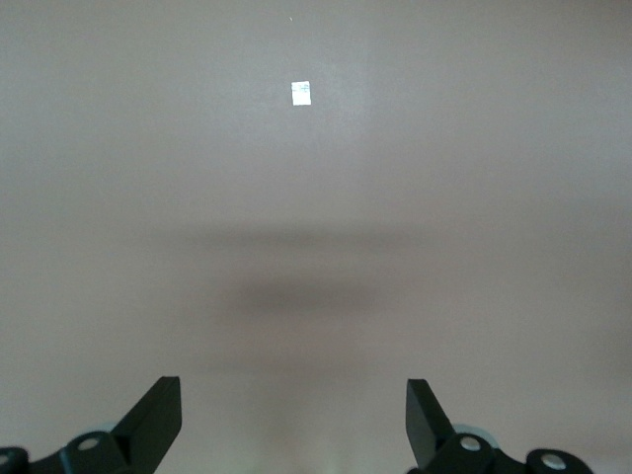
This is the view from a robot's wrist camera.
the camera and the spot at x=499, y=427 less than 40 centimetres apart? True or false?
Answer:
False.
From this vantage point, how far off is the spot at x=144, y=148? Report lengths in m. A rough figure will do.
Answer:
The spot at x=144, y=148 sits 0.53 metres from the camera.
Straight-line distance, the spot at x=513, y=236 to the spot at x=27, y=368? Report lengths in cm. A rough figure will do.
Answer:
The 3D distance between the spot at x=513, y=236 and the spot at x=27, y=368 comes to 79 centimetres.
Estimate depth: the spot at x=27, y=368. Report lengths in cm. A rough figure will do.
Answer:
The spot at x=27, y=368 appears at a camera distance of 60 centimetres.
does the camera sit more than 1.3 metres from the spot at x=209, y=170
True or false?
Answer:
False.
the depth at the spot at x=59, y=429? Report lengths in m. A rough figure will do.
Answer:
The spot at x=59, y=429 is at a depth of 0.63 metres.
